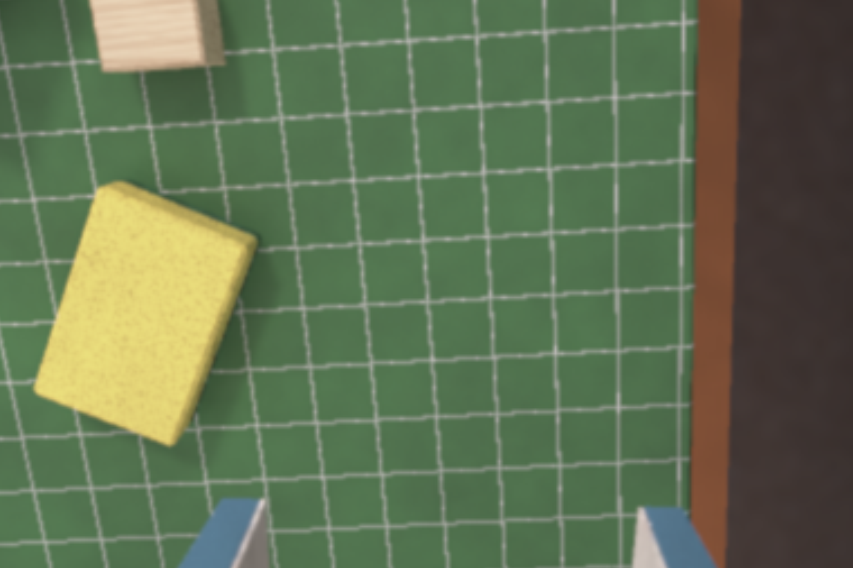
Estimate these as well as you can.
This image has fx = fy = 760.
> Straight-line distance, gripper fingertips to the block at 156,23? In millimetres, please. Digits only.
228
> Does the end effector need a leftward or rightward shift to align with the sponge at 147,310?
left
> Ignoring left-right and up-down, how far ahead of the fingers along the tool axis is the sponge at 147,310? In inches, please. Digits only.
6.9
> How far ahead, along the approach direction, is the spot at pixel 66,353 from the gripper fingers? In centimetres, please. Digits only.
17.5
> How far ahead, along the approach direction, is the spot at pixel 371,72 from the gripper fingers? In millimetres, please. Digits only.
203
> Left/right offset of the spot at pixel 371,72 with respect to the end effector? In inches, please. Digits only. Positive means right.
-1.4
